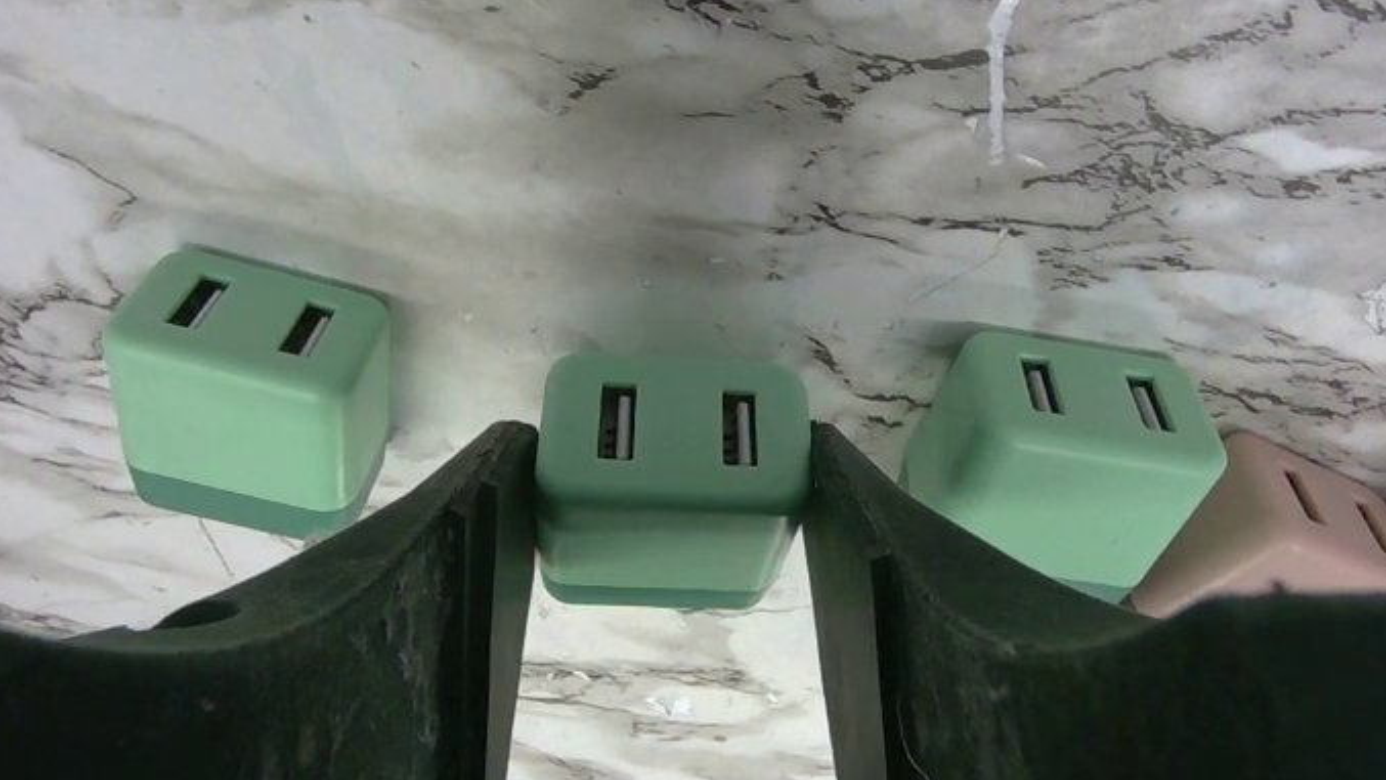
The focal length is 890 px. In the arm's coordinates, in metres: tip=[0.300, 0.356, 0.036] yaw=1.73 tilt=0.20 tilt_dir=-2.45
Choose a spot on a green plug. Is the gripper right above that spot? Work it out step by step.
Green plug: at (672, 457)
Where the gripper would land: (669, 441)
Offset right in the image ≈ 0.002 m
Offset up in the image ≈ 0.012 m
Image right, in the arm's axes = (cos(yaw), sin(yaw)) = (cos(1.73), sin(1.73)) = (-0.159, 0.987)
Image up, in the arm's axes = (-sin(yaw), cos(yaw)) = (-0.987, -0.159)
Move = offset right * image right + offset up * image up = 0.002 * (-0.159, 0.987) + 0.012 * (-0.987, -0.159) = (-0.012, 0.000) m
Goal = tip + move = (0.300, 0.356) + (-0.012, 0.000) = (0.288, 0.356) m
Distance to move = sqrt((-0.012)^2 + 0.000^2) = 0.012 m
Lined up (within 0.02 m)? 0.012 < 0.02, so yes
